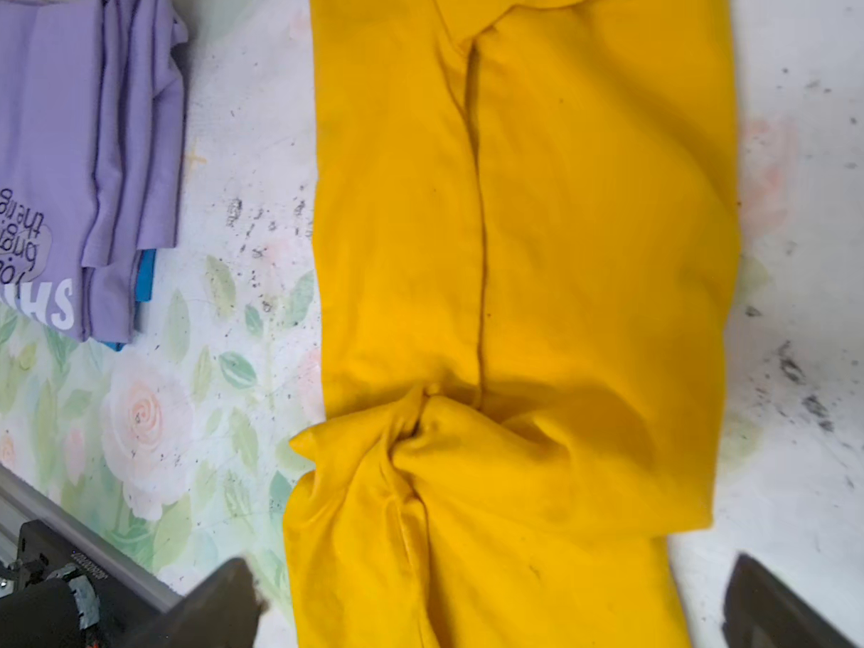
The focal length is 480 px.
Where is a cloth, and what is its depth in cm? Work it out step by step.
Pixel: (528, 240)
Endpoints: (318, 279), (732, 293)
Size in pixels = √((732 − 318)² + (293 − 279)²) = 414 px
Physical size ≈ 20.2 cm
Distance from the camera = focal length × physical size ÷ size in pixels = 480 × 20.2 ÷ 414 = 23.4 cm
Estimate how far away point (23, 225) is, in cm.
34.6
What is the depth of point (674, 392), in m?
0.18
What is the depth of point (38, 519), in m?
0.41
